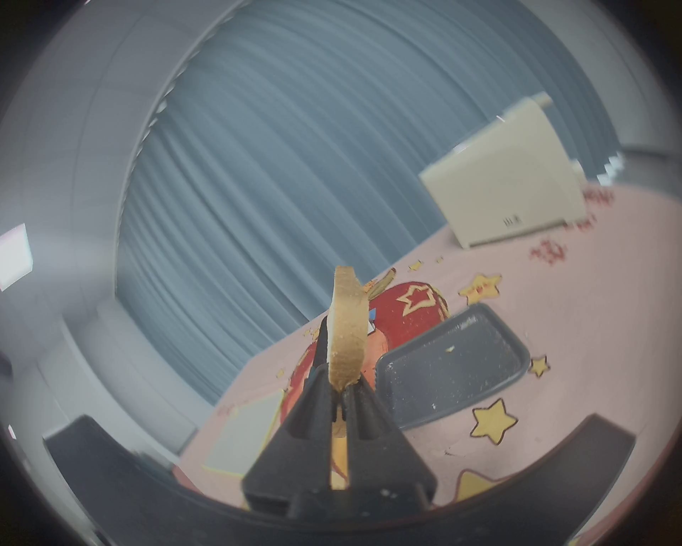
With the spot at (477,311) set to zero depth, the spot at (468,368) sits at -39 mm.
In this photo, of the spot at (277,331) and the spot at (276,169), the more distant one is the spot at (277,331).
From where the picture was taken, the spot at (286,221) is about 1014 mm away.
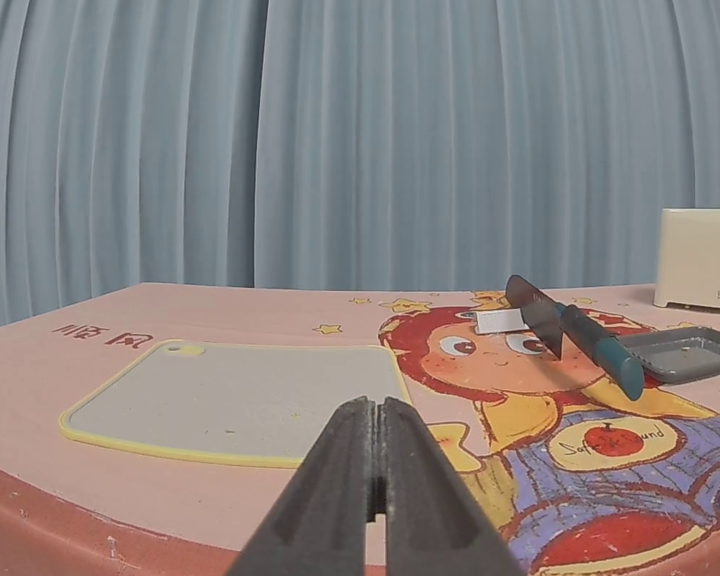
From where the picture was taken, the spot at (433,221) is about 1147 mm away.
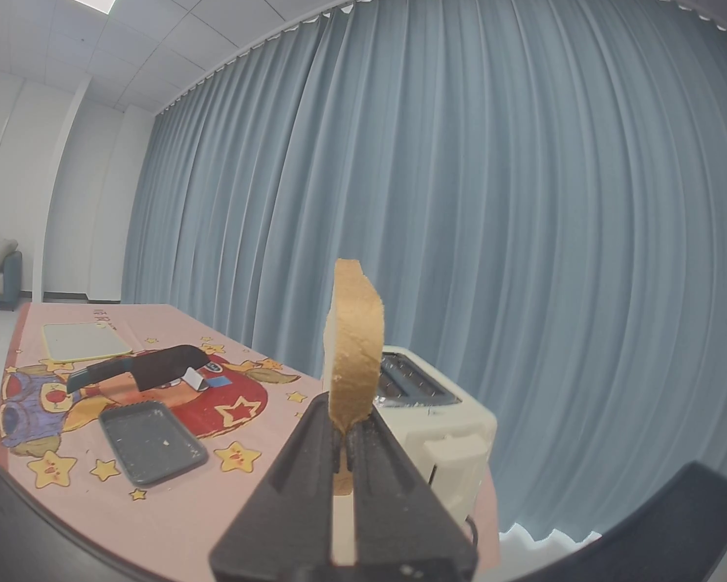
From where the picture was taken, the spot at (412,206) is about 986 mm away.
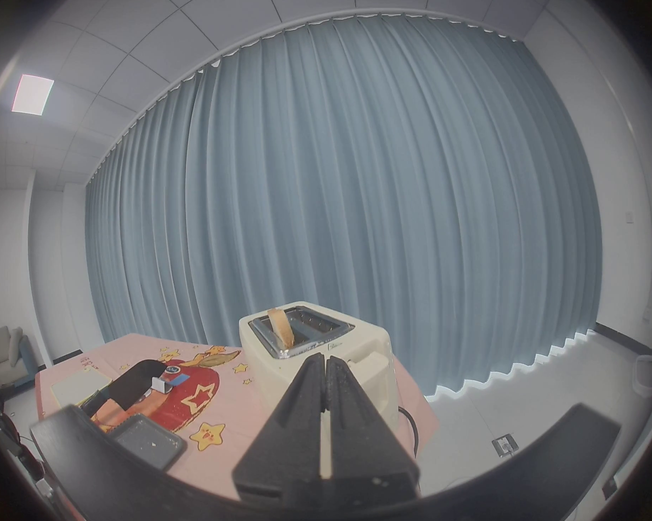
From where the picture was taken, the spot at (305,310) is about 282 mm away.
